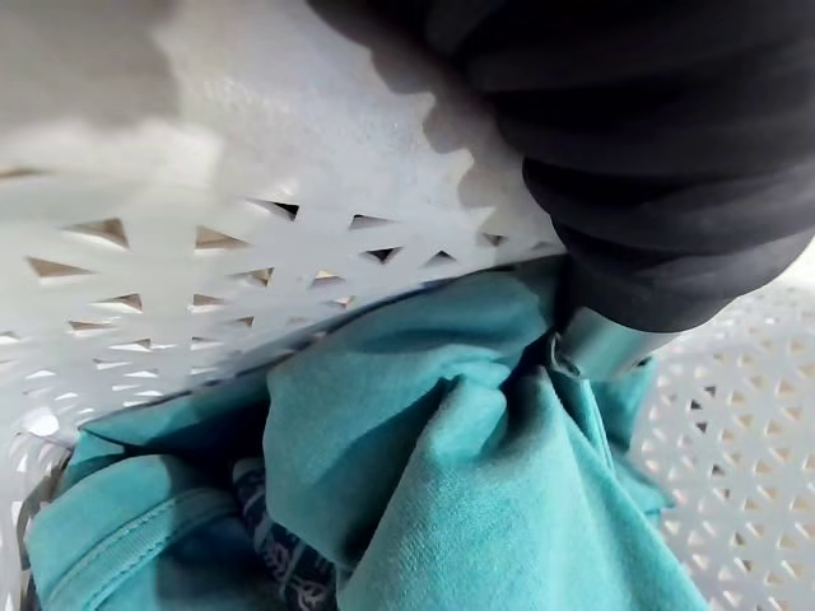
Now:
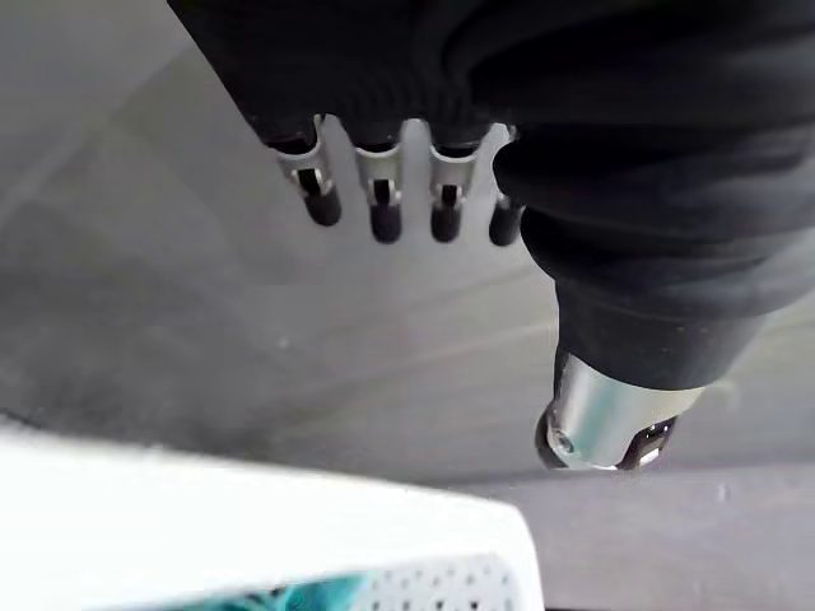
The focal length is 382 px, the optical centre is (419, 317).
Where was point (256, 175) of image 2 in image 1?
out of view
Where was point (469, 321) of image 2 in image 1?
out of view
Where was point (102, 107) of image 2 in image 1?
out of view
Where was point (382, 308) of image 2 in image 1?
out of view
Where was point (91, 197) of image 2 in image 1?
out of view
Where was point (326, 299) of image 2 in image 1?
out of view
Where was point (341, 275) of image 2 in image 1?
out of view
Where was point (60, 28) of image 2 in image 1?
out of view
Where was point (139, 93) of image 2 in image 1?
out of view
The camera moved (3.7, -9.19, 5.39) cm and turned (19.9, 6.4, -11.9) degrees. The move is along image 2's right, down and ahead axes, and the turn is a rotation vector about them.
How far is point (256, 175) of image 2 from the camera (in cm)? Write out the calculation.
Match in image 1: out of view, so can't triangulate
Depth by eye ≈ 14.6 cm
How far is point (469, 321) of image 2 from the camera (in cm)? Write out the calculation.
Match in image 1: out of view, so can't triangulate
Depth by eye ≈ 19.8 cm
